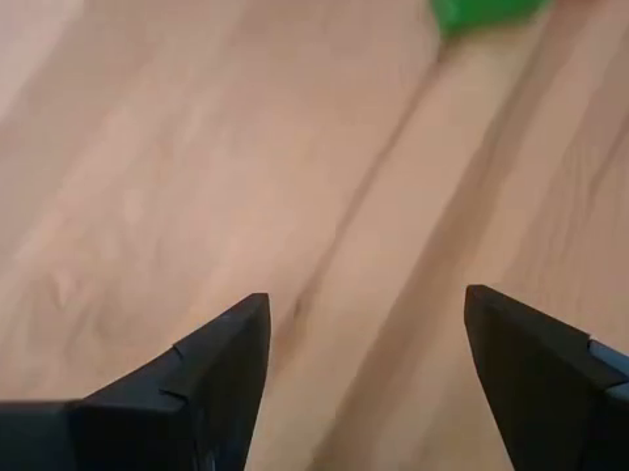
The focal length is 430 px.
Query: What's the camera depth reading for the spot at (292, 301)?
Result: 22.9 centimetres.
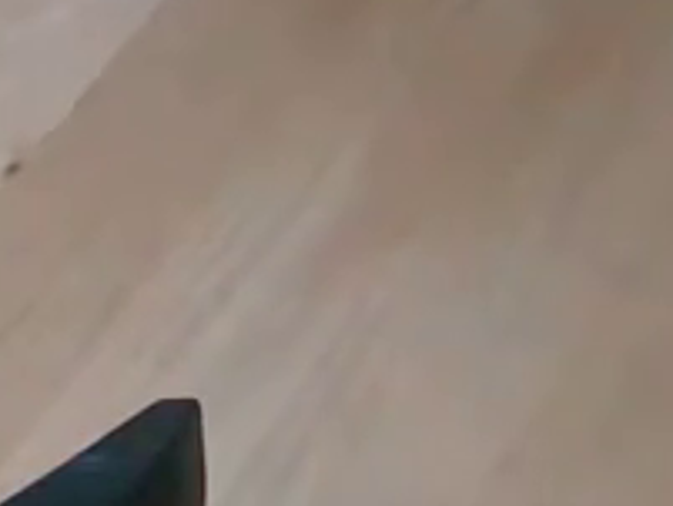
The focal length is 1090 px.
Query: What's the camera depth reading for the spot at (152, 61)?
Result: 28.4 centimetres.
